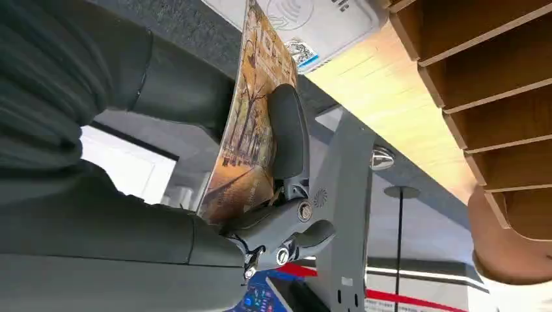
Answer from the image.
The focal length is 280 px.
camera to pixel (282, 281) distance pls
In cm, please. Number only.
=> 111.2
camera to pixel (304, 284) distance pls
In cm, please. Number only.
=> 113.5
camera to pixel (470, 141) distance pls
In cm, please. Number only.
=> 14.7
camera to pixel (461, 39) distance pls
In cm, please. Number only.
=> 11.5
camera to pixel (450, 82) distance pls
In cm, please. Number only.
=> 14.2
